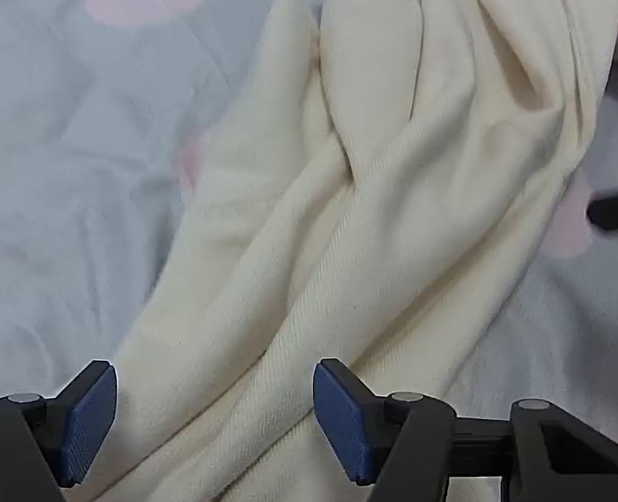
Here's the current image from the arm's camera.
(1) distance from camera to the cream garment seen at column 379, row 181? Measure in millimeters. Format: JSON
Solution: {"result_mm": 213}
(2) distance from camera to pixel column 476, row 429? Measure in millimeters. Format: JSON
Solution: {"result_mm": 100}
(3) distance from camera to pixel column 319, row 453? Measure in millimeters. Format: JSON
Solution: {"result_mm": 177}
